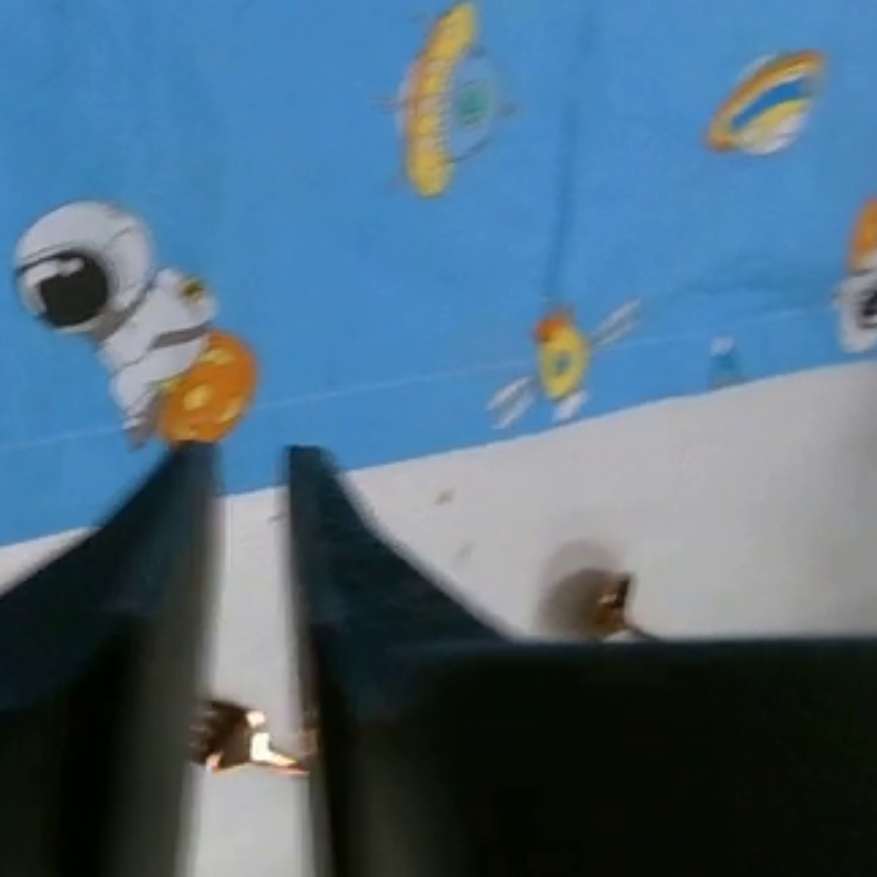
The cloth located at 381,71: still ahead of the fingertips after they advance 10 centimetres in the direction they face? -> Yes.
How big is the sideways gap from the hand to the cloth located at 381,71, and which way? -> 3.4 centimetres right.
